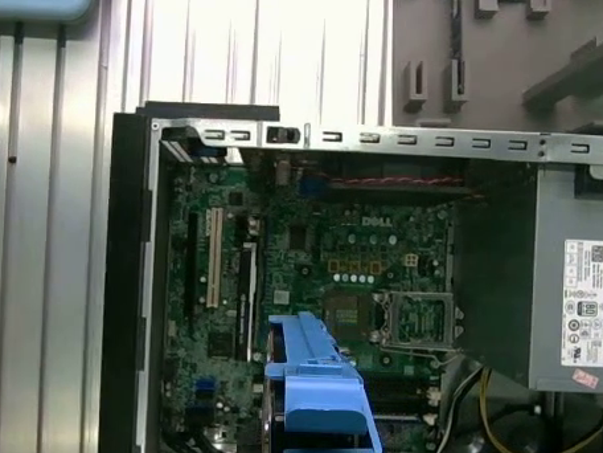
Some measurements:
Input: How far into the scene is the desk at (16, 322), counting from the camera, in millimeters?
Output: The depth is 465 millimeters.
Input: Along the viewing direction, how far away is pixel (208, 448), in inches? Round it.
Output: About 15 inches from the camera.
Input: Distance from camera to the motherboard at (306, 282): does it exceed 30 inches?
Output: No
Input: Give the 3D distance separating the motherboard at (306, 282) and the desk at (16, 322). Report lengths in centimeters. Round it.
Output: My estimate is 27 centimeters.
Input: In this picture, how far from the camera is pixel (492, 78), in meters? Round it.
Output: Pixel (492, 78) sits about 0.49 meters away.
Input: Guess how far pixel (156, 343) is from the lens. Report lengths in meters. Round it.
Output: Pixel (156, 343) sits about 0.35 meters away.
